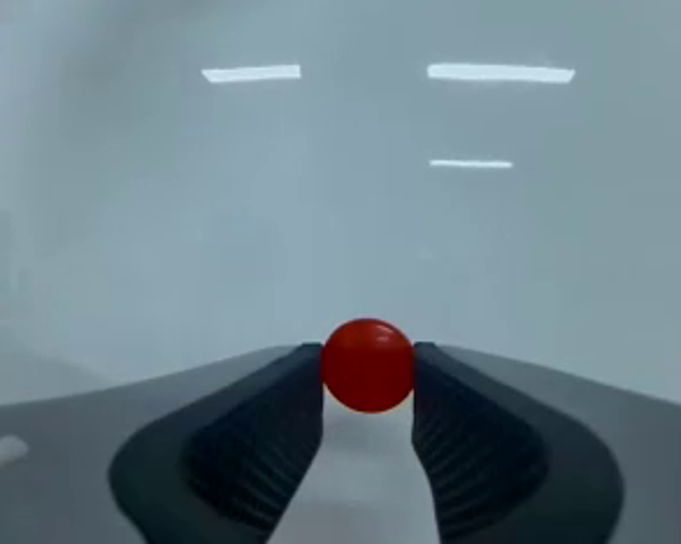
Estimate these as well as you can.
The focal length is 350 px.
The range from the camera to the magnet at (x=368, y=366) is 4.7 inches.
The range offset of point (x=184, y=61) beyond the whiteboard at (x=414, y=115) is 1.3 inches.
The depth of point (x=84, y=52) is 9.6 inches.
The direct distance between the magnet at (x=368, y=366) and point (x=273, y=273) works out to 3.9 inches.
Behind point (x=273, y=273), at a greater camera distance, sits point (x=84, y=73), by 1.6 inches.
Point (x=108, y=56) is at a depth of 9.3 inches.
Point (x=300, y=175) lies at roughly 7.8 inches from the camera.
